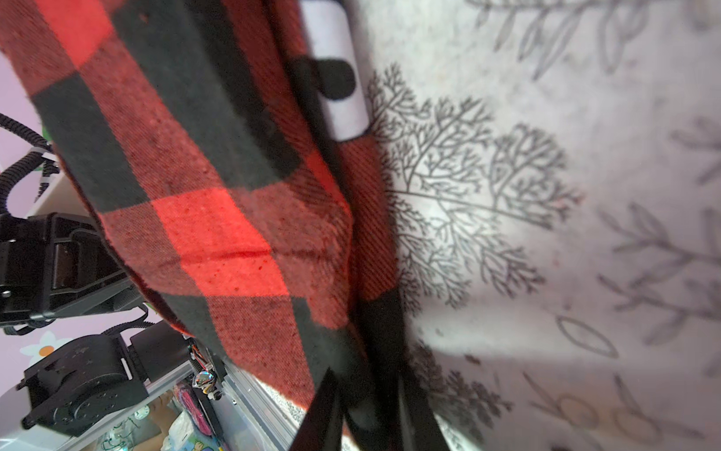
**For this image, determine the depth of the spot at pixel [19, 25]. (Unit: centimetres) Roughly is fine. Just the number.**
8

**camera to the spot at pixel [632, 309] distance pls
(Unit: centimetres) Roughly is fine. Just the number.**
5

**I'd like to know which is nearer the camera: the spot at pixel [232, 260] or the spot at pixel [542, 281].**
spot at pixel [542, 281]

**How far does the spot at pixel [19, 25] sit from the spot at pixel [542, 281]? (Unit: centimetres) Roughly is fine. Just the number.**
15

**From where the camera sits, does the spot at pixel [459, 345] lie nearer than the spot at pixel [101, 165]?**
yes

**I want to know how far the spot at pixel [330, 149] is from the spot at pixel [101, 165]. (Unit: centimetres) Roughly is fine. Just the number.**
9

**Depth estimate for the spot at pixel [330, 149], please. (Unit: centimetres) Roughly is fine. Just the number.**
6

